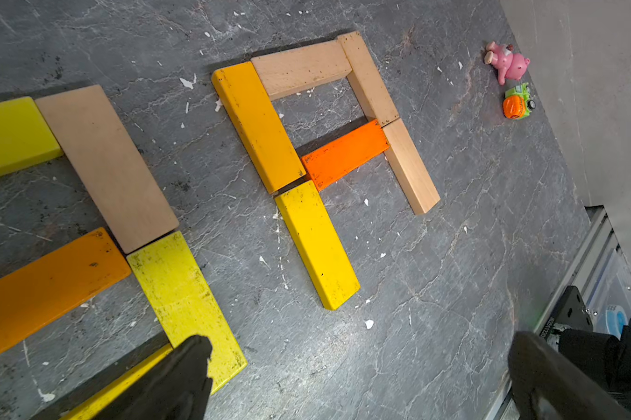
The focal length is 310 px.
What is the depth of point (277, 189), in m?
0.228
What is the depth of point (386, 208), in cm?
29.9
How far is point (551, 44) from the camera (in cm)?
55.5
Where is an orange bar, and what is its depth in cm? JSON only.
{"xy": [361, 144], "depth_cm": 28.0}
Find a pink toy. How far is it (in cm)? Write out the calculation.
Pixel: (510, 63)
Edge pixels: (487, 50), (521, 77)
Size in the image = √((521 − 487)² + (77 − 50)²) = 43 px
Actual size ≈ 6.3 cm
Distance = focal length × actual size / size in the image = 310 × 6.3 / 43 = 45.4 cm
